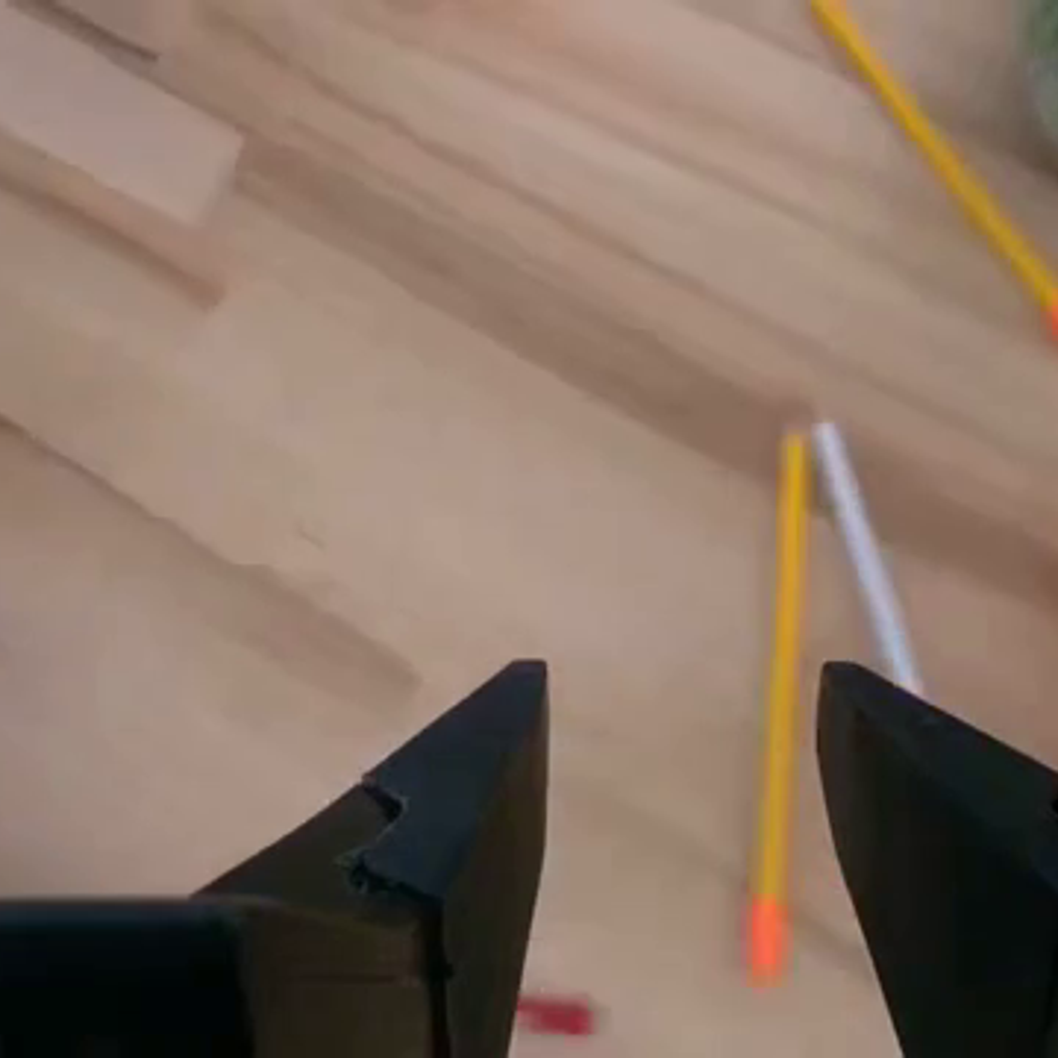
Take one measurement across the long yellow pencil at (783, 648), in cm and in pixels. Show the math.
Actual size ≈ 17.2 cm
Edge pixels: (764, 983), (796, 434)
Size in the image = √((796 - 764)² + (983 - 434)²) = 550 px
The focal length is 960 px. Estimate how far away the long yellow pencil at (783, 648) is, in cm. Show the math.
Distance from the camera = focal length · actual size / size in the image = 960 · 17.2 / 550 = 30.0 cm
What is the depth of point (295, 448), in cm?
33.3
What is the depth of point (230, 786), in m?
0.316
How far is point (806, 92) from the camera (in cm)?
33.8
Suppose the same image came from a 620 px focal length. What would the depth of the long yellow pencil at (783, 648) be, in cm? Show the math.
Distance from the camera = focal length · actual size / size in the image = 620 · 17.2 / 550 = 19.4 cm
